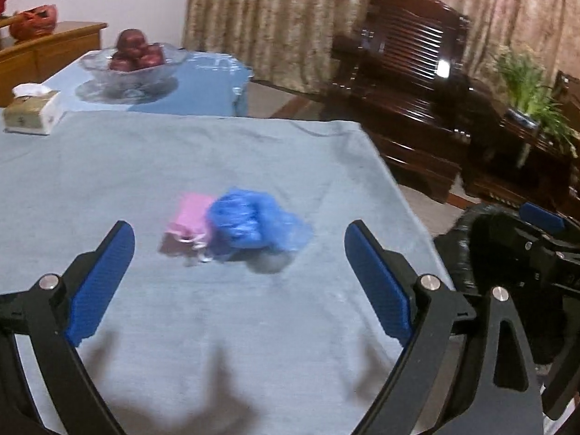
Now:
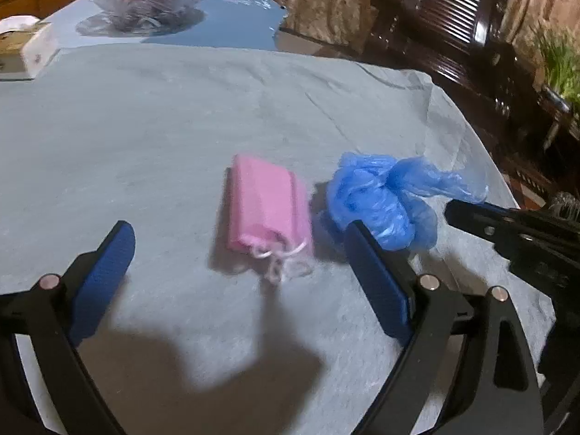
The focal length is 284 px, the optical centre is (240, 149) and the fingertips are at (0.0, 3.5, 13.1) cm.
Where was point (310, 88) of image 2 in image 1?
[247, 143]
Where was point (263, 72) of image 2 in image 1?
[213, 133]
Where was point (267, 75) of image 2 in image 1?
[216, 136]
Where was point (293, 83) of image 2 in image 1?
[235, 140]
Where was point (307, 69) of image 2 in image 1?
[247, 129]
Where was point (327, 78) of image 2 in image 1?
[261, 134]
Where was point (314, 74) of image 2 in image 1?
[251, 133]
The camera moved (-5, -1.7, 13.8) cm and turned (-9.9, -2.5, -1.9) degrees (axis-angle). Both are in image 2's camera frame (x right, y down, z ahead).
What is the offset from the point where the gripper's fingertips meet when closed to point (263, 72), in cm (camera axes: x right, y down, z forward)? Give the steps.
Same point in image 1: (213, 133)
Lens distortion: small
With the camera's turn undone = (213, 133) rotated by (9.9, 2.5, 1.9) degrees = (226, 82)
Shift in x = 226 - 263 = -37 px
Pixels from centre = 226 - 240 = -14 px
Depth = (focal length · move right - pixels from centre · move ahead) / shift = (284 · (-5) - (-14) · 13.8) / (-37) = (-1420 - (-193.2)) / (-37) = -1226.8 / (-37) = 33.2 cm
Right of the camera ≈ 2.8 cm
Down from the camera ≈ -9.3 cm
From the fingertips = (right, down, depth) - fingertips = (2.8, -9.3, 33.2) - (0.0, 3.5, 13.1) = (2.8, -12.8, 20.1) cm
Between the fingers? no
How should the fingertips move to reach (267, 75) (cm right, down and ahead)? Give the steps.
Same point in image 1: (216, 136)
Lens distortion: small
With the camera's turn undone = (216, 136) rotated by (9.9, 2.5, 1.9) degrees = (229, 85)
Shift in x = 229 - 267 = -38 px
Pixels from centre = 229 - 240 = -11 px
Depth = (focal length · move right - pixels from centre · move ahead) / shift = (284 · (-5) - (-11) · 13.8) / (-38) = (-1420 - (-151.8)) / (-38) = -1268.2 / (-38) = 33.4 cm
Right of the camera ≈ 3.2 cm
Down from the camera ≈ -8.9 cm
From the fingertips = (right, down, depth) - fingertips = (3.2, -8.9, 33.4) - (0.0, 3.5, 13.1) = (3.2, -12.4, 20.3) cm
Between the fingers? no
